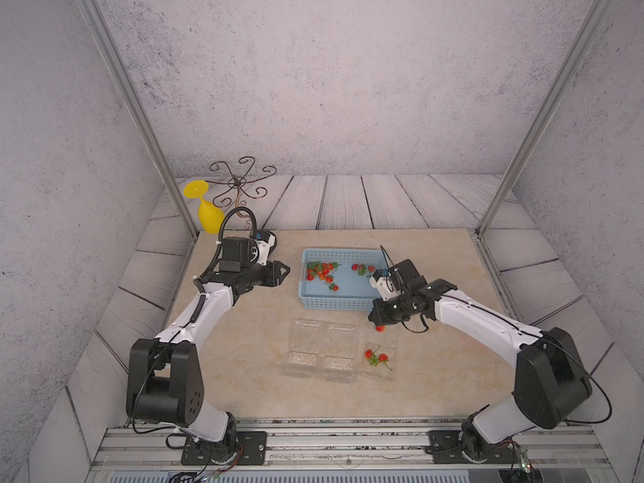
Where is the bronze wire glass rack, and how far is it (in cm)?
(238, 183), 93.9 cm
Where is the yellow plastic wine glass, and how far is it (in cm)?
(208, 214), 95.4 cm
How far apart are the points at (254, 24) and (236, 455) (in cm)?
104.7
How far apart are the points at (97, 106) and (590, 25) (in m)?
1.21
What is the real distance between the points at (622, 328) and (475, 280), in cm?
42.3
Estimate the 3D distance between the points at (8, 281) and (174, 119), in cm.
61.2
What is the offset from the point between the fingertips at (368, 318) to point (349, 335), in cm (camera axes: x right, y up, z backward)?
-4.7, -6.6, -7.6
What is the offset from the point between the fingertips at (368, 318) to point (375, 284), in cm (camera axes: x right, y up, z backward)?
1.3, 10.3, 4.2
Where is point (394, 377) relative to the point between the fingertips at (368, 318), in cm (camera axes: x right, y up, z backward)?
7.0, -15.9, 1.8
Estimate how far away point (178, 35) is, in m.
0.77
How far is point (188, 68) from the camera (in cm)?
82.2
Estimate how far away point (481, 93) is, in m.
0.88
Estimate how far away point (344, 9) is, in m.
0.73
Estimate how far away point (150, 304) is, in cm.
96.6
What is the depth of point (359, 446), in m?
0.76
